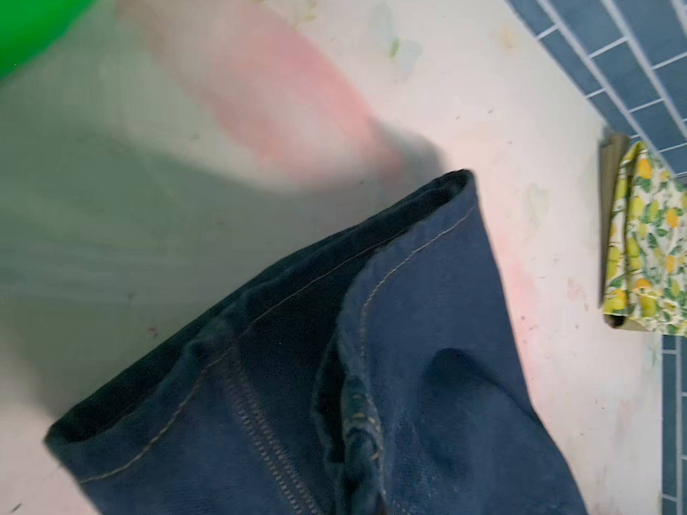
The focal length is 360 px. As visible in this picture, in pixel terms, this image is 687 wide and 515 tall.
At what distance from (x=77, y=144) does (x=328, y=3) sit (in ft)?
0.501

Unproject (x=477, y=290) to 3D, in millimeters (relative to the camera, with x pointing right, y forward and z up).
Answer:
(95, 247, -23)

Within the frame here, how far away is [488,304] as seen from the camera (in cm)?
25.7

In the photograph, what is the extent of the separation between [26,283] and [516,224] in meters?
0.323

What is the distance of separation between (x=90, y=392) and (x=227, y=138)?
0.377 feet

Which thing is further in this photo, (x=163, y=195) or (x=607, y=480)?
(x=607, y=480)

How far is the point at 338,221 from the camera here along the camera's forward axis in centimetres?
20.7

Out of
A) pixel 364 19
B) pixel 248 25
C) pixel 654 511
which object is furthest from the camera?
pixel 654 511

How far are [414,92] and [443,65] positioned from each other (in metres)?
0.043

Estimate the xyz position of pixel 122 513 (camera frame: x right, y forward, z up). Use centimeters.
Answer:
(-8.0, 12.8, -8.7)

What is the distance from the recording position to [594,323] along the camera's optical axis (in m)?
0.386

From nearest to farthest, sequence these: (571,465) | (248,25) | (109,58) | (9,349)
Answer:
(9,349) < (109,58) < (248,25) < (571,465)

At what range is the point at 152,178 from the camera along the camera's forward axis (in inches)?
6.18

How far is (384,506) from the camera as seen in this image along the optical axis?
81 mm

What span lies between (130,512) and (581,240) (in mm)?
437

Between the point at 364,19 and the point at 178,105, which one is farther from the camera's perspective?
the point at 364,19

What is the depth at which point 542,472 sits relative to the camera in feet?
0.859

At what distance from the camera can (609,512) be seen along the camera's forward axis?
0.377m

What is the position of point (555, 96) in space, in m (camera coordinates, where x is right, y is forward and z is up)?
(0.222, 0.374, 0.156)

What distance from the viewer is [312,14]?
210mm

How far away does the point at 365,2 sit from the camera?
233 mm

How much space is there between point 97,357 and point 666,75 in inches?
23.20
